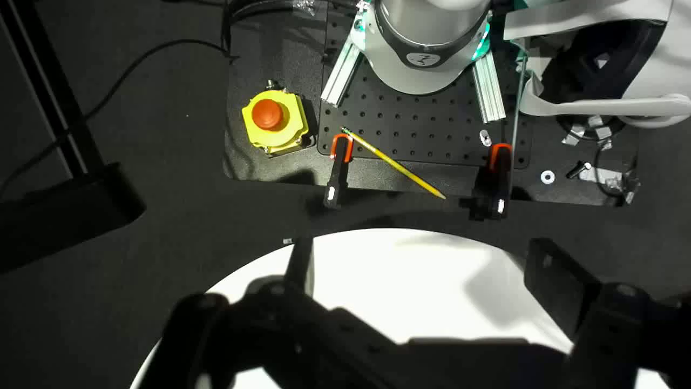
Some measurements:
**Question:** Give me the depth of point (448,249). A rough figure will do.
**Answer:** 0.6 m

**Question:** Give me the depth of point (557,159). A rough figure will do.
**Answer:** 0.6 m

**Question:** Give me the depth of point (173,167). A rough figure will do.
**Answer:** 1.5 m

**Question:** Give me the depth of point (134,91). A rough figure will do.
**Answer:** 1.5 m

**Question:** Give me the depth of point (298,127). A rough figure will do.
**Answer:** 0.6 m

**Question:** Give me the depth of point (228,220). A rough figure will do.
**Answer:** 1.4 m

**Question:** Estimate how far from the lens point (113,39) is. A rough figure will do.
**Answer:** 1.4 m

